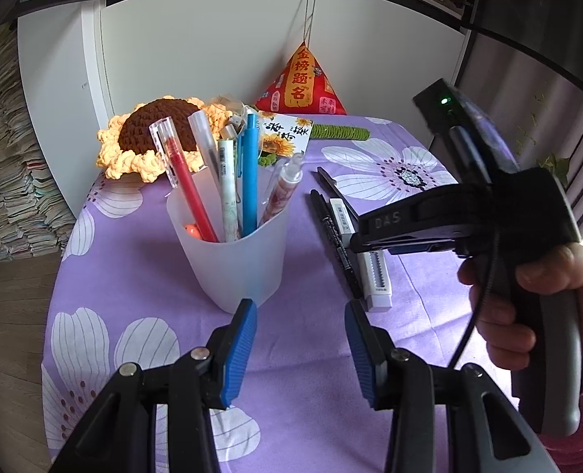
Measured in 3D, the distance from the frosted white cup located at (233, 257) to the surface at (436, 209) is 11 centimetres.
Of the frosted white cup located at (233, 257) and the surface at (272, 349), the one farther from the camera is the surface at (272, 349).
Along the camera's viewing axis, the surface at (175, 144) is 13 centimetres out.
